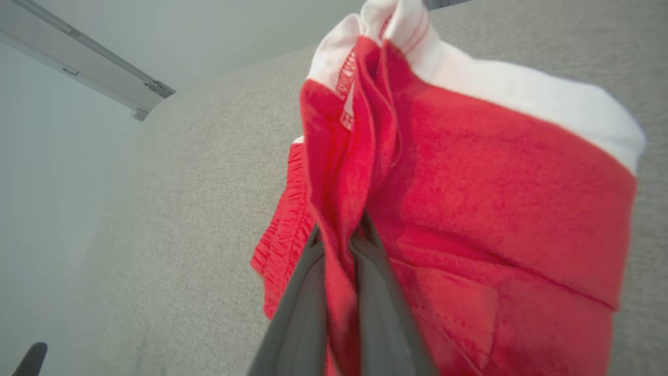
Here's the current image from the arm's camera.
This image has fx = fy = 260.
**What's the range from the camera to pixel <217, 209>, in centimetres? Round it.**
Roughly 25 cm

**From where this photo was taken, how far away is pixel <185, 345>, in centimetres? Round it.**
Roughly 21 cm

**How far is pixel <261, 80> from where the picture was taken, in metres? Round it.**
Roughly 0.31 m

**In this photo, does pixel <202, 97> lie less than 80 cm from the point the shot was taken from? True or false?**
True

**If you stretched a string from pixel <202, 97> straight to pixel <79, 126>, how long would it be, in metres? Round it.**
Roughly 0.71 m

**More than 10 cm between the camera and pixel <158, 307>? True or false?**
True

